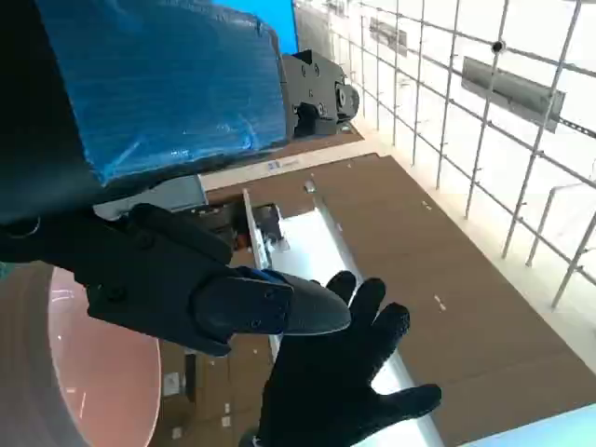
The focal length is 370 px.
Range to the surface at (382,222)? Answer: 3165 millimetres
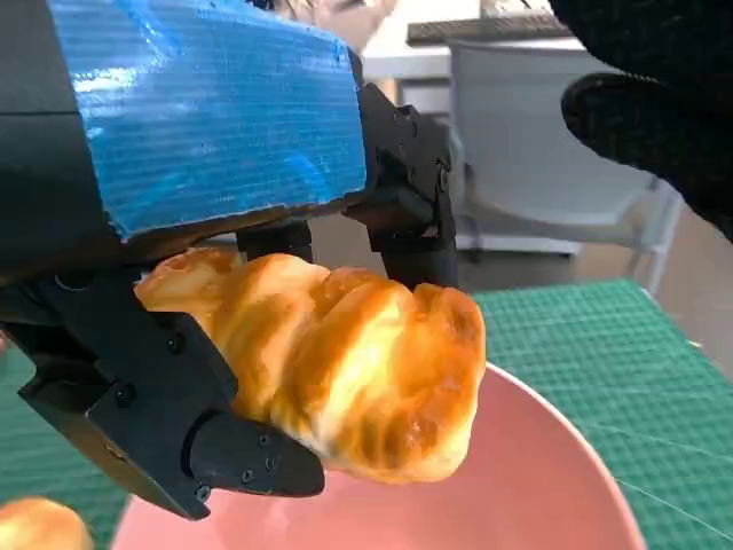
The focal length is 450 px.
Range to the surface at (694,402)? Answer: 319 millimetres
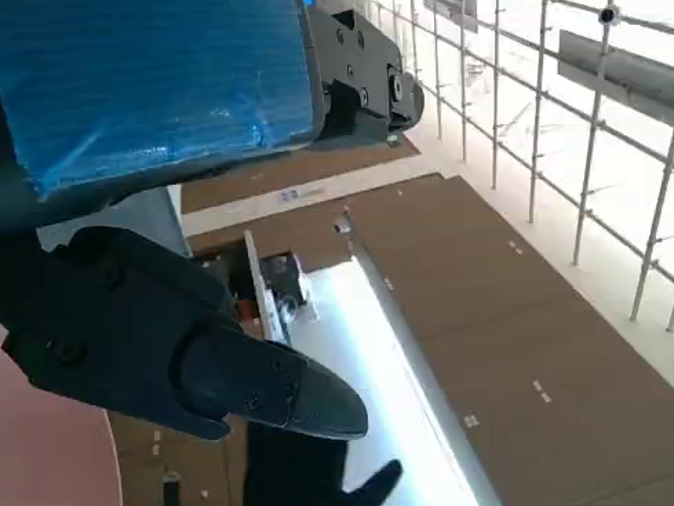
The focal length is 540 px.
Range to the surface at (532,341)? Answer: 2725 millimetres
